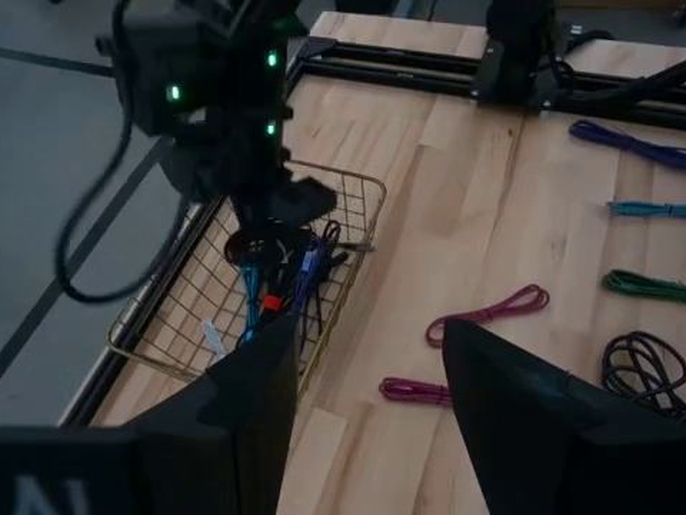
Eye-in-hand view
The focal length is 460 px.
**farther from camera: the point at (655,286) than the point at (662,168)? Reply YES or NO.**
NO

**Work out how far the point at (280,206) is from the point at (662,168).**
Around 21.9 inches.

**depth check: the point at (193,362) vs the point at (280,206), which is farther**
It would be the point at (193,362).

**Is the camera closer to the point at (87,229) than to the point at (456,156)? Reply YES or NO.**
NO

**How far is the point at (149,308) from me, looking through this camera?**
The point at (149,308) sits about 24.1 inches away.

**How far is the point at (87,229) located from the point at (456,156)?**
~66.3 inches

